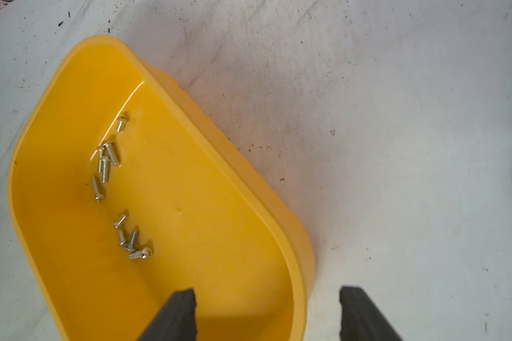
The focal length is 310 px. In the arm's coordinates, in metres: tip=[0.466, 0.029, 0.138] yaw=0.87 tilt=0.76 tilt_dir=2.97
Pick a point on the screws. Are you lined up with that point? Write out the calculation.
Screws: pixel (105, 164)
Spot straight below the gripper: (345, 246)
Offset right in the picture ≈ -0.227 m
Offset up in the picture ≈ 0.055 m
Picture right, in the arm's axes = (cos(yaw), sin(yaw)) = (cos(0.87), sin(0.87)) = (0.645, 0.764)
Picture up, in the arm's axes = (-sin(yaw), cos(yaw)) = (-0.764, 0.645)
Move = offset right × picture right + offset up × picture up = -0.227 × (0.645, 0.764) + 0.055 × (-0.764, 0.645) = (-0.188, -0.138) m
Goal = tip + move = (0.466, 0.029) + (-0.188, -0.138) = (0.278, -0.109) m
Length of the move = √((-0.188)² + (-0.138)²) = 0.233 m
Lined up (within 0.02 m)? 0.233 ≥ 0.02, so no
